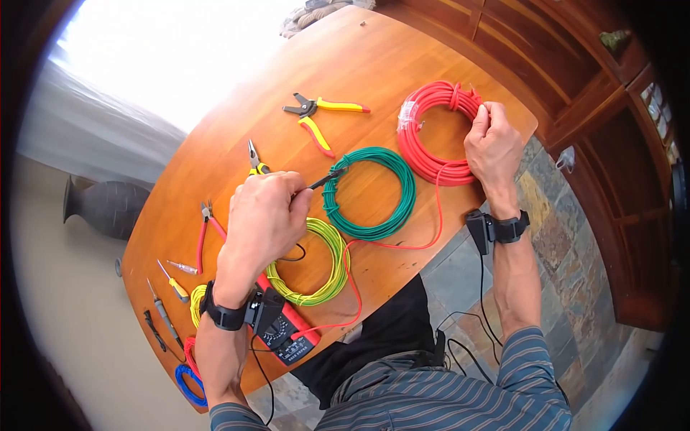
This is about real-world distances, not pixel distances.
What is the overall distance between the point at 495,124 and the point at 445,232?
0.577 ft

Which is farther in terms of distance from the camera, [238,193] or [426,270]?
[426,270]

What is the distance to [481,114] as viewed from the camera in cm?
25.1

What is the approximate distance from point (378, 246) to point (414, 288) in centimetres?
28.9

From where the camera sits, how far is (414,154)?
1.004 ft

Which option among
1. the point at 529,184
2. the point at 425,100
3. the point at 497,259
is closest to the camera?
the point at 497,259

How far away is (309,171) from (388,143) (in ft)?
0.460

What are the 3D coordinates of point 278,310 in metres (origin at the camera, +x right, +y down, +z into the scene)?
(-0.083, 0.115, 0.234)

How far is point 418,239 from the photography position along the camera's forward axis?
31.9 cm

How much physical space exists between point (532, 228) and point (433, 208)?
1.043 m

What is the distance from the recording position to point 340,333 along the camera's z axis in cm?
31.7

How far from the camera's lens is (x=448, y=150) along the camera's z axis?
1.084 feet

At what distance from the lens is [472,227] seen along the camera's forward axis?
11.28 inches

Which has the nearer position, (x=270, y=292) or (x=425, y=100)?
(x=270, y=292)

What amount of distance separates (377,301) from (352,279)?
5.3cm

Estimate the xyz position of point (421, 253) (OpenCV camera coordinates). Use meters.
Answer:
(0.110, 0.060, 0.315)

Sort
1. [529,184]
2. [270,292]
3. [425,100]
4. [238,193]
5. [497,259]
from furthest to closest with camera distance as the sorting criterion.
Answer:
[529,184] → [425,100] → [497,259] → [270,292] → [238,193]

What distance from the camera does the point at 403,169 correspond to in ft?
1.042

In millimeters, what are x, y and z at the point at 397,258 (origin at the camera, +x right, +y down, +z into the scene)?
(73, 67, 321)

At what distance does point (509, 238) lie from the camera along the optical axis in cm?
24.9

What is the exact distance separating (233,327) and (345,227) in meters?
0.207

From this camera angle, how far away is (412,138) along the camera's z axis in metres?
0.306

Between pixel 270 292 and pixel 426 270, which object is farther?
pixel 426 270
